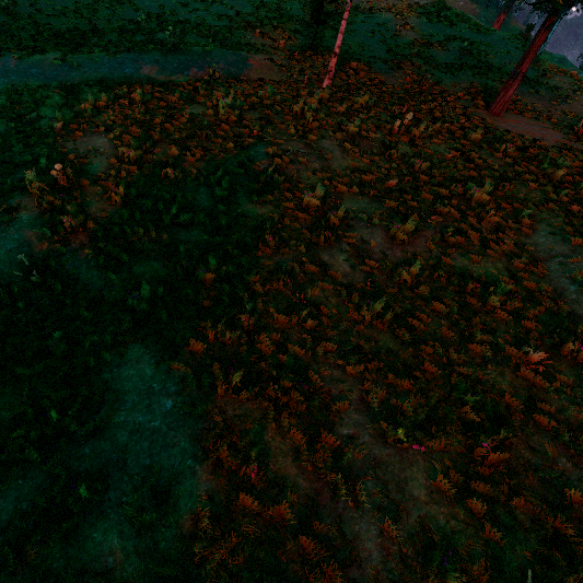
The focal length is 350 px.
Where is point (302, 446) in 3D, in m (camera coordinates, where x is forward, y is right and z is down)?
(5.34, 0.15, 2.31)

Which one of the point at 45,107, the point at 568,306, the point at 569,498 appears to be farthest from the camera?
the point at 45,107

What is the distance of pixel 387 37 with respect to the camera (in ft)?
69.7

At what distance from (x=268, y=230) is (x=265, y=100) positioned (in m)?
6.46

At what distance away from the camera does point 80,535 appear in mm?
4694

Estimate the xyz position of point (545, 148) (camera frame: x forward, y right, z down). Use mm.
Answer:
(12787, 8974, -5123)

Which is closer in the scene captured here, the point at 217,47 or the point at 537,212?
the point at 537,212

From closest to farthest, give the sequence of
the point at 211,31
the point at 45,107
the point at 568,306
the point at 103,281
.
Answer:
1. the point at 103,281
2. the point at 568,306
3. the point at 45,107
4. the point at 211,31

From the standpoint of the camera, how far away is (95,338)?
615 cm

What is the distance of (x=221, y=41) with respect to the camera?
18.3m

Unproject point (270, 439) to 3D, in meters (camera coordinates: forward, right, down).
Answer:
(5.39, -0.33, 2.23)

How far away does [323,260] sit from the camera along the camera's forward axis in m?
7.62

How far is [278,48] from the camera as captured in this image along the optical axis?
703 inches

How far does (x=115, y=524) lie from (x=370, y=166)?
9837 millimetres

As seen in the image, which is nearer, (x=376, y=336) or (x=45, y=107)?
(x=376, y=336)

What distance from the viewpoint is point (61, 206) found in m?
7.67

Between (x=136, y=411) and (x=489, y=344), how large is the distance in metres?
6.19

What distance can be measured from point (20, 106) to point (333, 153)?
12411 millimetres

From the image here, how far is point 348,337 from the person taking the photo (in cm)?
643

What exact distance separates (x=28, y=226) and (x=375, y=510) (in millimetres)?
8658

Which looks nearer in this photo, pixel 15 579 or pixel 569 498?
pixel 15 579

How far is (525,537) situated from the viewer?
4.87 m

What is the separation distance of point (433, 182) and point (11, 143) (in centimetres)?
1254
